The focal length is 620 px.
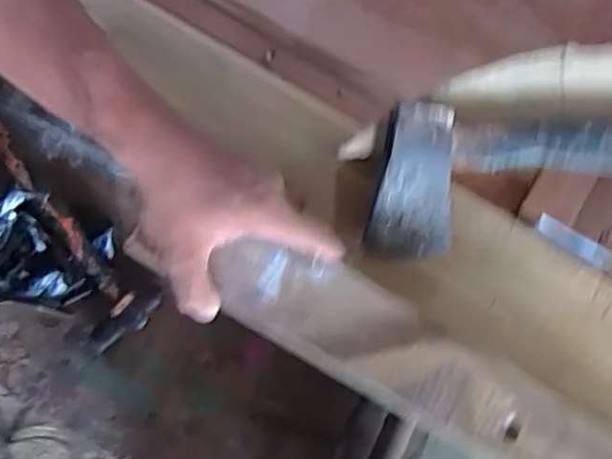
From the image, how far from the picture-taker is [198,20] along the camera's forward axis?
1.967 feet

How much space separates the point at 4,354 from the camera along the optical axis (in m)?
0.60

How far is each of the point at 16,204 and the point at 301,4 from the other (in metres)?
0.31

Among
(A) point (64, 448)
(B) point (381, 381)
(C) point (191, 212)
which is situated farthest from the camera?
(A) point (64, 448)

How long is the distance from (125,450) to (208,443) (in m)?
0.08

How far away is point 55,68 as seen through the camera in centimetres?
38.4

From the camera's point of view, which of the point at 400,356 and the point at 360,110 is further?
the point at 360,110

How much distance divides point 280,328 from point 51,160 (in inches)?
13.87

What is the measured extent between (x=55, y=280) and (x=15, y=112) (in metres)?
0.21

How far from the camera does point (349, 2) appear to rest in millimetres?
586

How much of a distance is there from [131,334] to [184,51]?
0.888ft

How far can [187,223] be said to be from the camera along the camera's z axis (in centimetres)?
39.7

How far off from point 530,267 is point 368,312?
16.2 cm

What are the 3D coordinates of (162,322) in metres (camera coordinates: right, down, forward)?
(-0.137, 0.090, 0.598)

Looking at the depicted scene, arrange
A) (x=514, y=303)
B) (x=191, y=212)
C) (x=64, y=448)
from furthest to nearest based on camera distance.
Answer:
(x=64, y=448), (x=514, y=303), (x=191, y=212)

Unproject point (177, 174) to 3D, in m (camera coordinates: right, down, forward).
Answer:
(-0.080, -0.034, 0.392)

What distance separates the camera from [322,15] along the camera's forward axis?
0.58 m

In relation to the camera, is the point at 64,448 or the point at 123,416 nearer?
the point at 123,416

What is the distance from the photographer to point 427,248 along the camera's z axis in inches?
20.11

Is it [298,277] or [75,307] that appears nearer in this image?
[298,277]

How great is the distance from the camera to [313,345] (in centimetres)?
44.2

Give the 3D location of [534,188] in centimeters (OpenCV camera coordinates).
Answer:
(19.3, -3.4, 52.6)

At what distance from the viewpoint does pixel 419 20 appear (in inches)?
22.95
